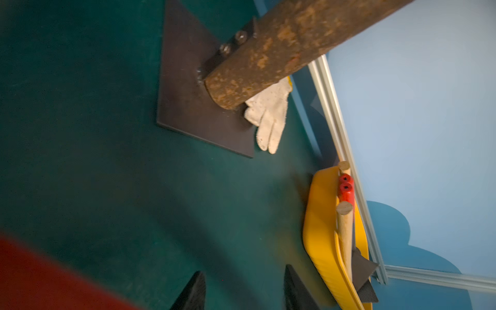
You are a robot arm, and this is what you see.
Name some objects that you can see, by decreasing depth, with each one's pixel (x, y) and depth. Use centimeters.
wooden handle: [344, 166], 33.6 cm
red tool: [346, 190], 30.9 cm
yellow plastic bin: [320, 240], 30.0 cm
white glove: [267, 110], 28.7 cm
wooden handle: [344, 209], 25.0 cm
black metal plate: [185, 106], 17.0 cm
rusty metal pipe: [293, 33], 13.5 cm

